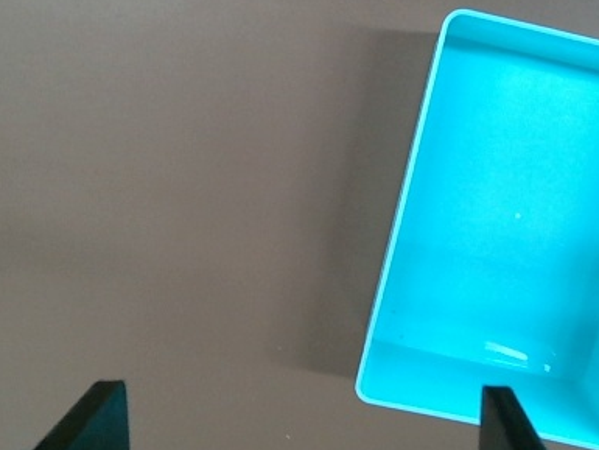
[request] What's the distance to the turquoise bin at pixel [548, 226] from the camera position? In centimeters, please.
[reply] roughly 55.2 centimeters
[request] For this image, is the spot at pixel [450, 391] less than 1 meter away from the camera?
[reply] yes
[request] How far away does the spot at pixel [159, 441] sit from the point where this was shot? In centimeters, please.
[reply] roughly 64.9 centimeters
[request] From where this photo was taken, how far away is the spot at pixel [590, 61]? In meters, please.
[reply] roughly 0.489 meters
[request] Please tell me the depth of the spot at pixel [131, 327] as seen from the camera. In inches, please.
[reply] roughly 24.5 inches
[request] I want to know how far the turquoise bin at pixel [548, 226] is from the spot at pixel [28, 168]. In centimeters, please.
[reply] roughly 49.6 centimeters
